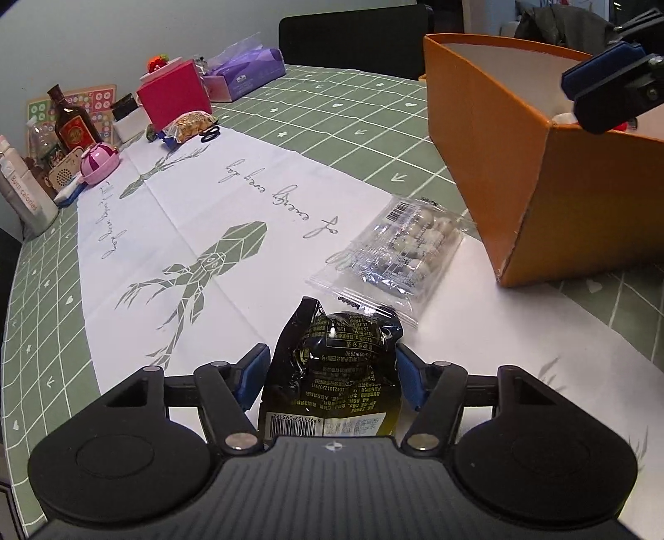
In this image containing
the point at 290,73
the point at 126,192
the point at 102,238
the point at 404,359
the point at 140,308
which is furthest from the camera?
the point at 290,73

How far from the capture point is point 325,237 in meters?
0.24

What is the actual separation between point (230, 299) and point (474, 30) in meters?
2.39

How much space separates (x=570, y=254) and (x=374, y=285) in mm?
132

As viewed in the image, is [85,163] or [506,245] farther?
[85,163]

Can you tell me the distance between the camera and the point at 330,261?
0.726 ft

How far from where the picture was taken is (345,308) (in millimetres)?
195

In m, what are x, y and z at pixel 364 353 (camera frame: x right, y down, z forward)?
(0.015, 0.036, 0.141)

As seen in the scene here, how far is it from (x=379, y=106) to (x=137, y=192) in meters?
0.36

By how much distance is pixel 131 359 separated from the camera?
0.20 metres

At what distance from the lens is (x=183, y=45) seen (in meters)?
0.58

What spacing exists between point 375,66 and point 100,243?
2.056ft

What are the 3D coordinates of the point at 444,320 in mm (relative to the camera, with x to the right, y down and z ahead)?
(68, 26, 177)

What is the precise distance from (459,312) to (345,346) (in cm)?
8.1

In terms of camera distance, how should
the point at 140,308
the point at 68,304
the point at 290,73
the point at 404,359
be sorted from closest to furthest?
the point at 404,359, the point at 140,308, the point at 68,304, the point at 290,73

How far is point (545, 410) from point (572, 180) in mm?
111

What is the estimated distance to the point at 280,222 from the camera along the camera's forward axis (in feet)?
0.85

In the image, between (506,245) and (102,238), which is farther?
(102,238)

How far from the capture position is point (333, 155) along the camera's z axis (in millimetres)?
310

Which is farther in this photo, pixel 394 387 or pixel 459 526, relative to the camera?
pixel 394 387

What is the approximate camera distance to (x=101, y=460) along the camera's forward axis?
4.3 cm

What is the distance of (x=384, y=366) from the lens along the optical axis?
0.14 metres

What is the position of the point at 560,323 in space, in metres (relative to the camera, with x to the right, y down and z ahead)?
(0.145, 0.030, 0.155)
